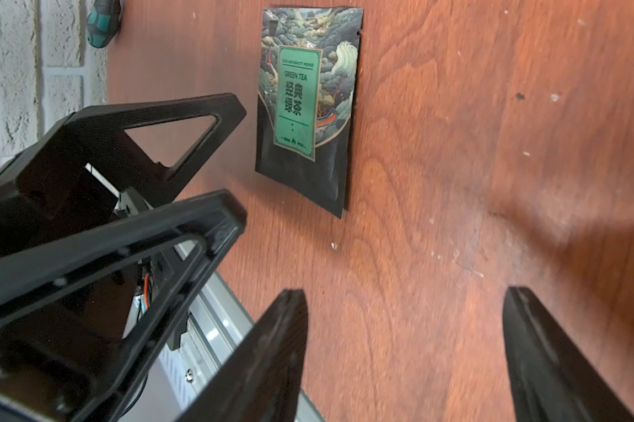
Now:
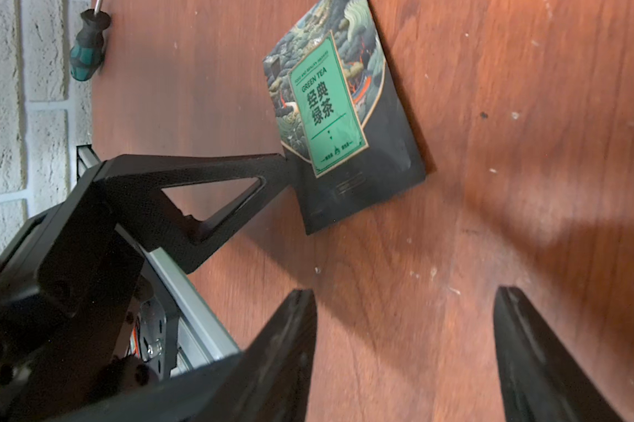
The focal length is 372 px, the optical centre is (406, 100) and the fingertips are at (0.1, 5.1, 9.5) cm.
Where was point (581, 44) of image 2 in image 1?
[633, 25]
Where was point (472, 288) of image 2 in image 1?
[496, 272]
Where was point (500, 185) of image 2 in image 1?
[533, 169]
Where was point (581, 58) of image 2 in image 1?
[633, 39]
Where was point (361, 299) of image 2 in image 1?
[378, 277]
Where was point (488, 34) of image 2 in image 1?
[529, 11]
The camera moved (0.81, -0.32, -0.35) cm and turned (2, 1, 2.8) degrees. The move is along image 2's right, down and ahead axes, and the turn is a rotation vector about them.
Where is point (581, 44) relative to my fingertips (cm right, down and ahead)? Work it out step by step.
Same point in image 1: (633, 25)
Lens distortion: small
With the camera's turn undone = (633, 25) rotated by (-2, -1, -2.8) degrees = (619, 28)
Parallax in x = 619 - 581 = 38 px
Pixels from centre = 619 - 406 = 213 px
Depth = (focal length × move right - pixels from centre × move ahead) / parallax = (372 × 0.81 - 213 × (-0.35)) / 38 = (301.32 - (-74.55)) / 38 = 375.87 / 38 = 9.9 cm
Right of the camera = (x - centre x) × depth / focal length = (581 - 406) × 9.9 / 372 = 4.7 cm
Down from the camera = (y - centre y) × depth / focal length = (44 - 100) × 9.9 / 372 = -1.5 cm
From the fingertips = (right, down, depth) - fingertips = (4.7, -1.5, 9.9) - (0.1, 5.1, 9.5) = (4.6, -6.6, 0.4) cm
Between the fingers? no
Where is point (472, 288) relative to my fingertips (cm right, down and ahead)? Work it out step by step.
Same point in image 1: (496, 272)
Lens distortion: small
With the camera's turn undone = (496, 272) rotated by (-2, -1, -2.8) degrees = (499, 283)
Parallax in x = 499 - 472 = 27 px
Pixels from centre = 499 - 406 = 93 px
Depth = (focal length × move right - pixels from centre × move ahead) / parallax = (372 × 0.81 - 93 × (-0.35)) / 27 = (301.32 - (-32.55)) / 27 = 333.87 / 27 = 12.4 cm
Right of the camera ≈ 2.2 cm
Down from the camera ≈ 5.9 cm
From the fingertips = (right, down, depth) - fingertips = (2.2, 5.9, 12.4) - (0.1, 5.1, 9.5) = (2.1, 0.8, 2.9) cm
Between the fingers? no
